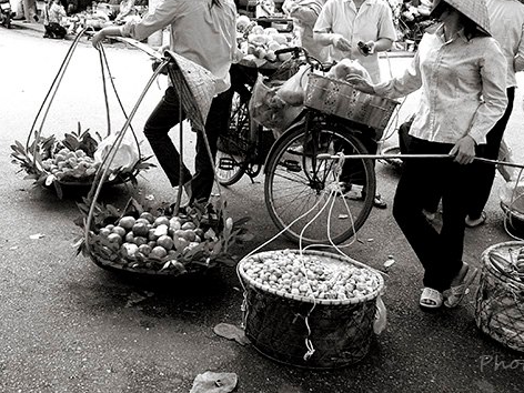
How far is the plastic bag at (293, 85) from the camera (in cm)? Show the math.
Endpoints: (306, 65), (294, 106)
Actual size ≈ 25.7 cm
Apparent size = √((306 − 294)² + (106 − 65)²) = 43 px
Focal length ≈ 710 px
Depth = focal length × actual size ÷ apparent size = 710 × 25.7 ÷ 43 = 424.3 cm
